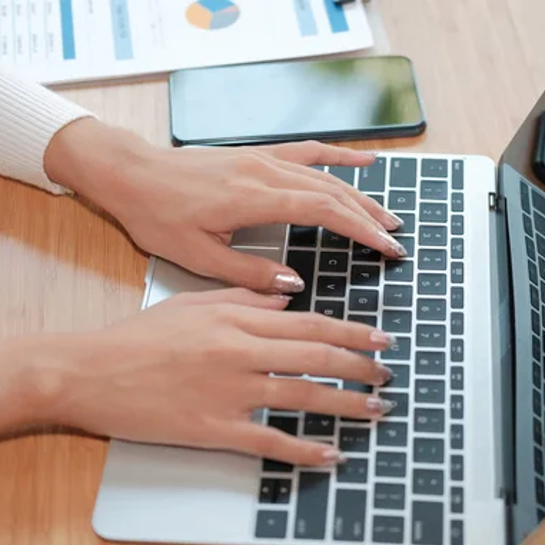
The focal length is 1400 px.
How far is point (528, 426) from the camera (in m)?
0.869
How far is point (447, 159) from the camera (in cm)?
103.6
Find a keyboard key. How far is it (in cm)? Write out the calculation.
Pixel: (312, 505)
Edge pixels: (308, 538), (315, 472)
Apparent span = sqrt((315 - 308)^2 + (538 - 472)^2) = 66 px
Actual span ≈ 4.0 cm
Depth = focal length * actual span / apparent span = 1400 * 4.0 / 66 = 84.8 cm
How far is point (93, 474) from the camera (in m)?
0.876
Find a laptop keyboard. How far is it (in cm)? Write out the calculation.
Pixel: (424, 352)
Edge pixels: (364, 541), (412, 158)
Apparent span = sqrt((412 - 364)^2 + (541 - 158)^2) = 386 px
Actual span ≈ 24.8 cm
Depth = focal length * actual span / apparent span = 1400 * 24.8 / 386 = 89.9 cm
